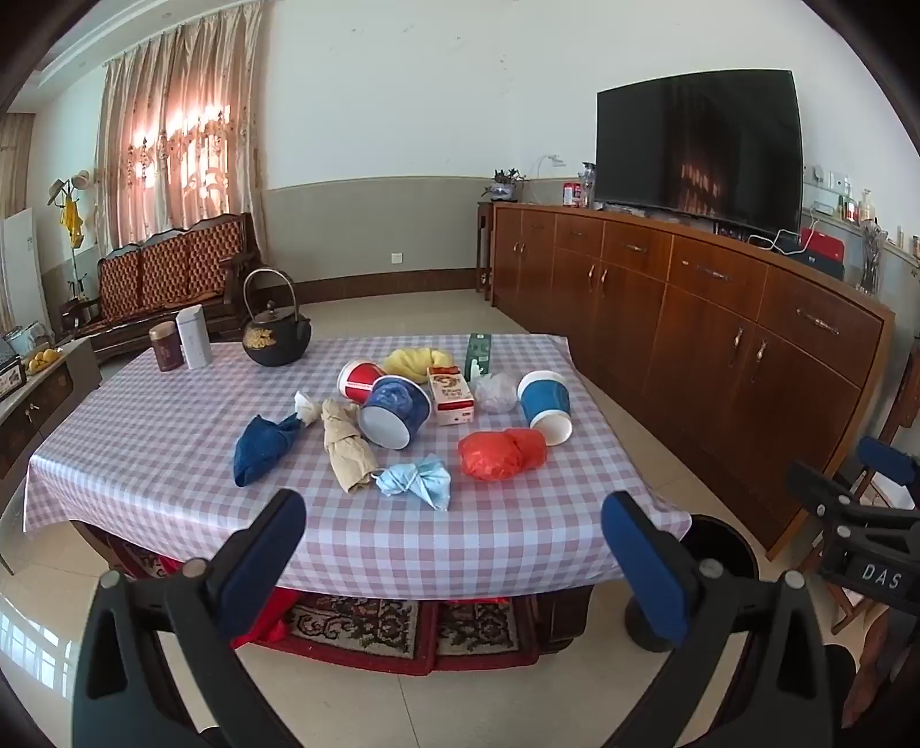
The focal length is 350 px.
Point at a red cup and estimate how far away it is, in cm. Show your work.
Position in the image: (359, 375)
Edge pixels: (345, 396), (370, 361)
Apparent size = sqrt((370 - 345)^2 + (396 - 361)^2) = 43 px
Actual size ≈ 6.3 cm
Distance from the camera = focal length * actual size / apparent size = 350 * 6.3 / 43 = 51.3 cm
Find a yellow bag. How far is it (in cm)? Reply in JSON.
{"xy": [407, 362], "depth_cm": 55.1}
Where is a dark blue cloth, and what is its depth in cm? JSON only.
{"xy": [263, 442], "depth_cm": 37.5}
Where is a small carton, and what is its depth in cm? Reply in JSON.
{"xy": [452, 393], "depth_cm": 48.2}
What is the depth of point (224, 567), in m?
0.066
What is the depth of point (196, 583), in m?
0.057
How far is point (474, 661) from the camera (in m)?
0.474
